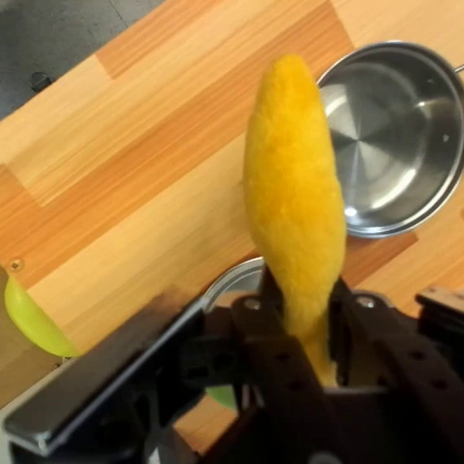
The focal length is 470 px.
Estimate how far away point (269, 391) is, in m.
0.088
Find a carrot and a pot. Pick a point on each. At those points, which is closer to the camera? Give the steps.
Carrot: at (292, 174), depth ≈ 14.0 cm
Pot: at (397, 142), depth ≈ 26.9 cm
Compare the depths: 14.0 < 26.9
Closer: carrot
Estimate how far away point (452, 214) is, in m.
0.305
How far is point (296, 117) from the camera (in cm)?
14.2
